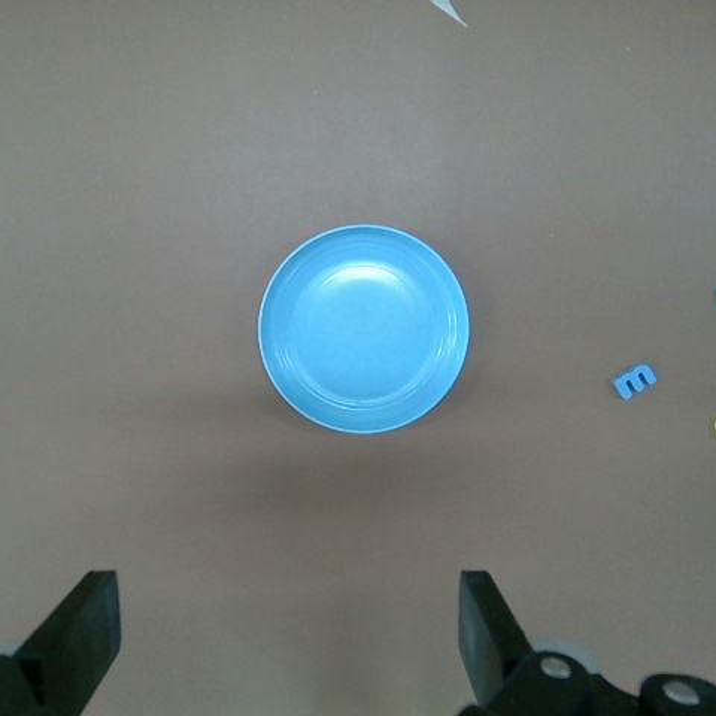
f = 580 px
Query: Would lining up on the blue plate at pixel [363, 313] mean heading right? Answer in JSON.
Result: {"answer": true}
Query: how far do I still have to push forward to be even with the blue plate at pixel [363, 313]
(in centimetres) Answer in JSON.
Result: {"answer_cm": 40.1}
